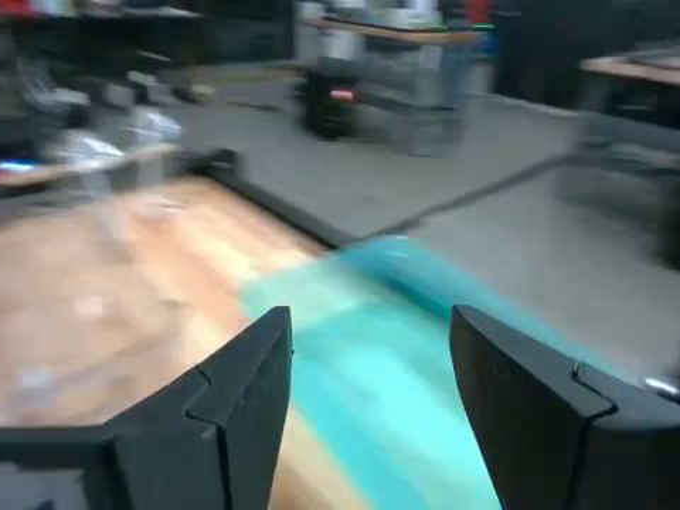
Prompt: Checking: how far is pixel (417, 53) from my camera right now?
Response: 334.9 centimeters

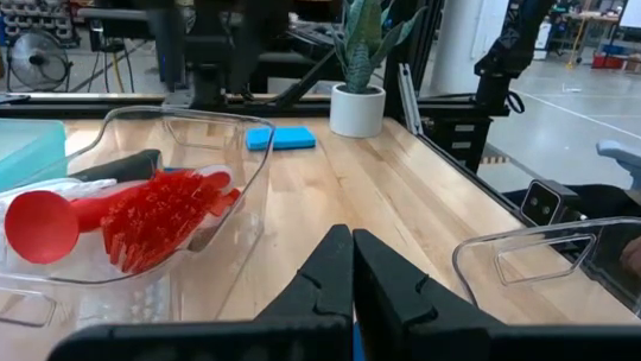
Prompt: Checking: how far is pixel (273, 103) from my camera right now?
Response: 79.1 centimeters

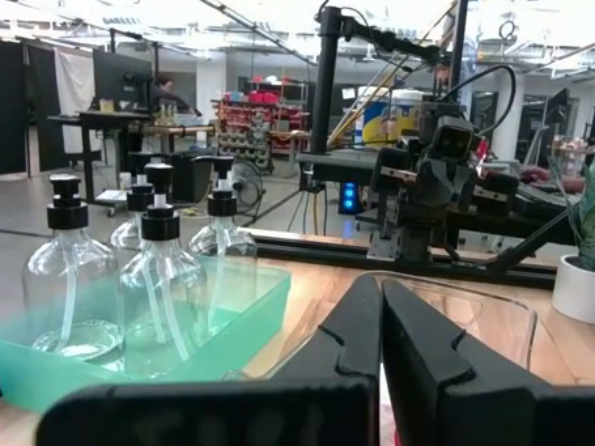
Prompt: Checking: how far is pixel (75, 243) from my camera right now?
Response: 41.8 centimeters

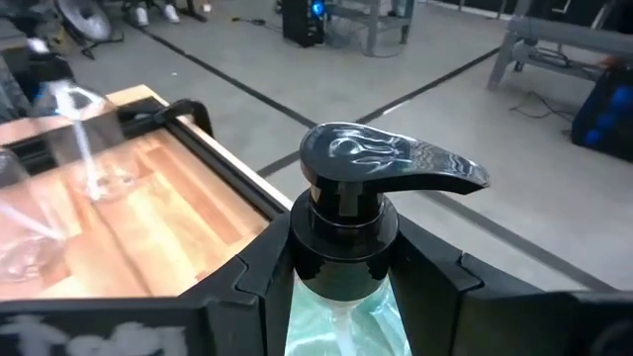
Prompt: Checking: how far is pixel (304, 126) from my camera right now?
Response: 214.7 centimeters

